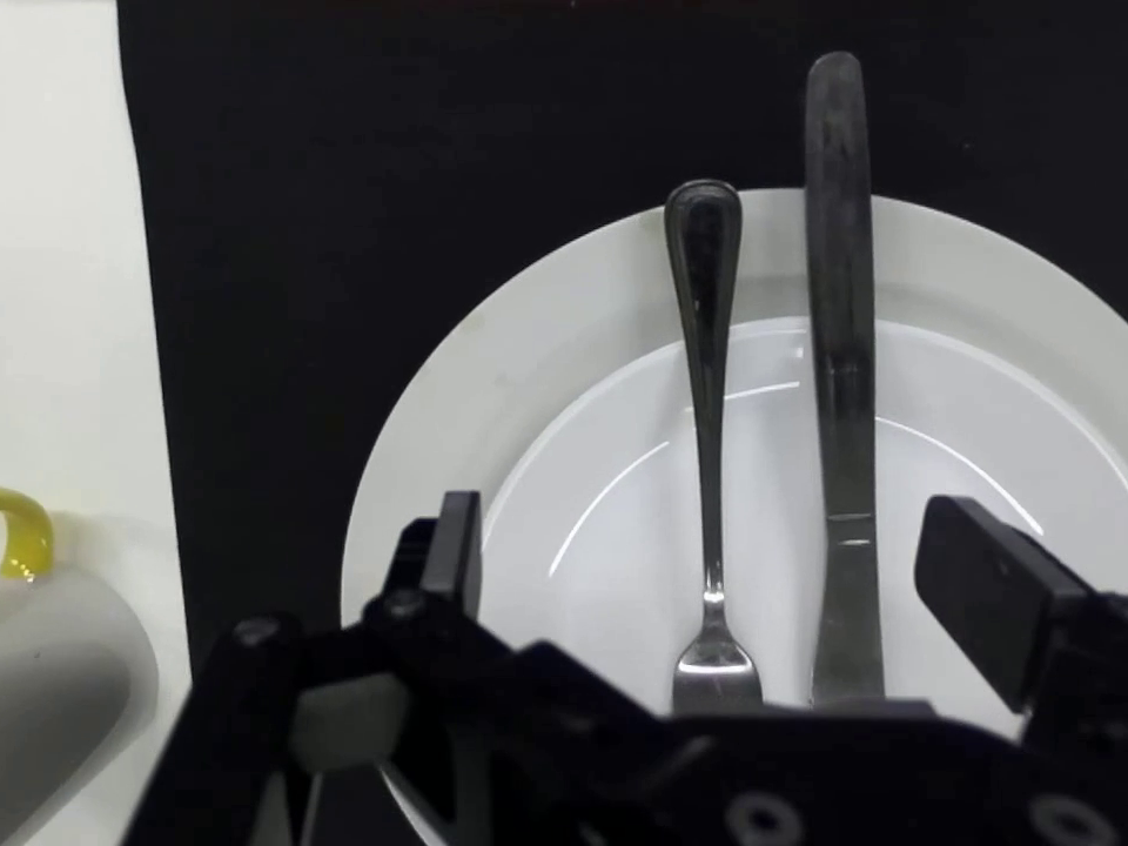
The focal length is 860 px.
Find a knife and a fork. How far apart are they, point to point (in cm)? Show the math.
Knife: at (843, 389), depth ≈ 21.8 cm
Fork: at (711, 470), depth ≈ 23.8 cm
Gap in the image plane ≈ 3.7 cm
Depth gap = 23.8 − 21.8 = 2.0 cm
Distance = √(gap in the image plane² + depth gap²) = √(3.7² + 2.0²) = 4.2 cm
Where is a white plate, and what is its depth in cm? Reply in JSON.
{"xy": [528, 341], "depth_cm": 23.8}
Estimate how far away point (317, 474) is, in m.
0.279
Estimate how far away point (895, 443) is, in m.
0.235
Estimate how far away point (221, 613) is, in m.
0.296
